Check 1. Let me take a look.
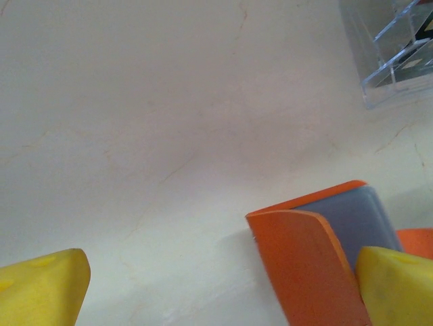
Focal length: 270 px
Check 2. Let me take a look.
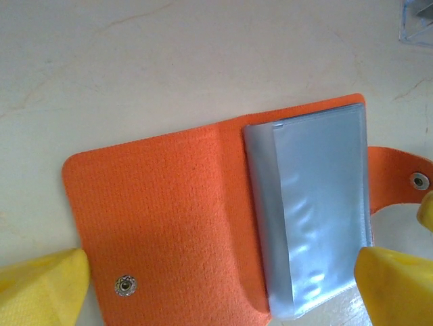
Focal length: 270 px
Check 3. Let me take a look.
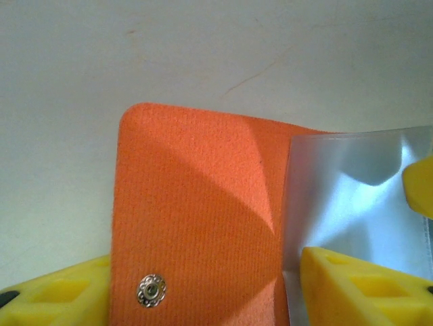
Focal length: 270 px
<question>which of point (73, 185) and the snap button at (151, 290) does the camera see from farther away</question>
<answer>Seen from the camera, of point (73, 185) and the snap button at (151, 290) the further one is point (73, 185).</answer>
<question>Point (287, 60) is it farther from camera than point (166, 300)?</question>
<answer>Yes.</answer>
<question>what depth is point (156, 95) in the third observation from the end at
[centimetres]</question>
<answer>The depth of point (156, 95) in the third observation from the end is 19.0 centimeters.</answer>
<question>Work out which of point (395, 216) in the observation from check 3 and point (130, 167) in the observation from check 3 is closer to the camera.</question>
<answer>Out of point (395, 216) in the observation from check 3 and point (130, 167) in the observation from check 3, closest to the camera is point (130, 167) in the observation from check 3.</answer>
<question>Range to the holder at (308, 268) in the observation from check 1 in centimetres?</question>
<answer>From where the picture was taken, the holder at (308, 268) in the observation from check 1 is about 12.2 centimeters away.</answer>
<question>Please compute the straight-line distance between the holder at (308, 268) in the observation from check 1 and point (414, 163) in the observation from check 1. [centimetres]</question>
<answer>distance from the holder at (308, 268) in the observation from check 1 to point (414, 163) in the observation from check 1 is roughly 16.2 centimeters</answer>
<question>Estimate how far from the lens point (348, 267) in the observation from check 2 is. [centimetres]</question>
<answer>The camera is separated from point (348, 267) in the observation from check 2 by 14.0 centimeters.</answer>
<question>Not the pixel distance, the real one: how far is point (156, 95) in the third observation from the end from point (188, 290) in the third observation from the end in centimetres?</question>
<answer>The estimated distance from point (188, 290) in the third observation from the end to point (156, 95) in the third observation from the end is 14.2 centimeters.</answer>
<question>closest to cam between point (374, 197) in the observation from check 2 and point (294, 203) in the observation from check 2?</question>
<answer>Point (374, 197) in the observation from check 2 and point (294, 203) in the observation from check 2 differ in depth, and the closer of them is point (294, 203) in the observation from check 2.</answer>
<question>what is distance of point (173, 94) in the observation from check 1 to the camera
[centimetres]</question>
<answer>The camera sees point (173, 94) in the observation from check 1 at a depth of 19.1 centimeters.</answer>
